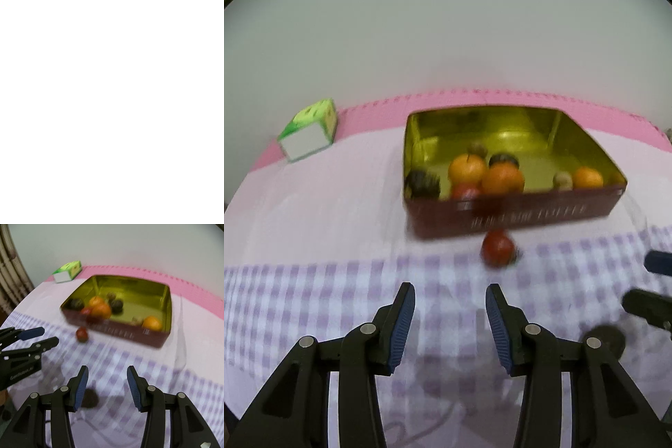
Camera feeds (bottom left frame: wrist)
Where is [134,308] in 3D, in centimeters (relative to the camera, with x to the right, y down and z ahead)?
(5.7, -7.1, 26.1)

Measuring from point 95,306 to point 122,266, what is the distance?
0.350 metres

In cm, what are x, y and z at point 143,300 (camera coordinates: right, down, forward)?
(8.8, -10.1, 27.7)

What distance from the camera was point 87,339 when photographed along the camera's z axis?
0.708 ft

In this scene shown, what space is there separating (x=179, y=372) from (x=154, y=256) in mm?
441

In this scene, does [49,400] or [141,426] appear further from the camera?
[141,426]

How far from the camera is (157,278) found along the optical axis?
0.354m

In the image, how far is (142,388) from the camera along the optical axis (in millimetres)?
75

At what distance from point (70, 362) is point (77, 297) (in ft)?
0.577

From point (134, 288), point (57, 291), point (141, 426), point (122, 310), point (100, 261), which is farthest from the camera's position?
point (100, 261)

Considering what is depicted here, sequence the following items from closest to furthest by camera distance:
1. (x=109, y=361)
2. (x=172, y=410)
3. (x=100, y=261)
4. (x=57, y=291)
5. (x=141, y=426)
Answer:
(x=172, y=410) < (x=141, y=426) < (x=109, y=361) < (x=57, y=291) < (x=100, y=261)

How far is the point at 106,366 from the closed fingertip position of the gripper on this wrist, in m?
0.057

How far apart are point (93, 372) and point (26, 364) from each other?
0.383 ft

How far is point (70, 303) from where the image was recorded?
0.246 m

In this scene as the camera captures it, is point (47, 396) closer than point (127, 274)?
Yes

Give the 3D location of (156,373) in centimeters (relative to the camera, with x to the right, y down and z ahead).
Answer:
(7.8, 6.4, 16.6)

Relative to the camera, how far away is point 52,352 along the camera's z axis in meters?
0.209

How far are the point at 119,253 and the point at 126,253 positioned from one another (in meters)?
0.033

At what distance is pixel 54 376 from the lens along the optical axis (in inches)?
7.03

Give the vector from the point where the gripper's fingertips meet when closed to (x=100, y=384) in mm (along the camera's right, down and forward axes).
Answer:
(-15, 39, 39)

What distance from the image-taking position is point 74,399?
0.064 m

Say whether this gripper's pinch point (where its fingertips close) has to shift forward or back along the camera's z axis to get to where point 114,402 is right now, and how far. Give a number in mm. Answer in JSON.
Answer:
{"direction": "forward", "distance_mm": 20}

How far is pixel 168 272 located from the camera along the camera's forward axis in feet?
1.166

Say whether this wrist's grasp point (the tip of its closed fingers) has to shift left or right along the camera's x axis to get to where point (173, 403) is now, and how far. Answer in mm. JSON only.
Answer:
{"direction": "right", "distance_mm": 53}

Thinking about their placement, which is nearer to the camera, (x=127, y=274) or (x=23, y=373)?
(x=23, y=373)

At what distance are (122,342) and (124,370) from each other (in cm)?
5.7

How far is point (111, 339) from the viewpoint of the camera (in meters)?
0.214
